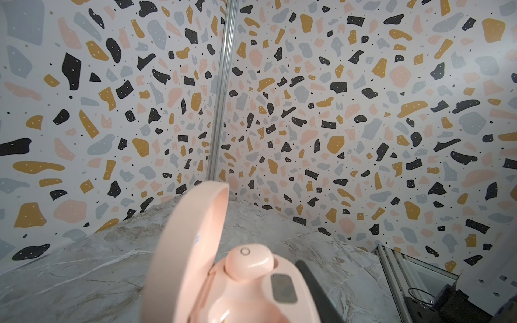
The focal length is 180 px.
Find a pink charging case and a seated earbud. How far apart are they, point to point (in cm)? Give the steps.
Pink charging case: pixel (252, 305), depth ~ 6.3 cm
Seated earbud: pixel (249, 261), depth ~ 7.9 cm
Difference across the image ~ 0.7 cm
Depth difference = 7.9 - 6.3 = 1.6 cm
Distance = sqrt(difference across the image**2 + depth difference**2) = sqrt(0.7**2 + 1.6**2) = 1.7 cm
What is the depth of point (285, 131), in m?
0.72
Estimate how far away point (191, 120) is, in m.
0.67
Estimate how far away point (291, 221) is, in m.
0.68
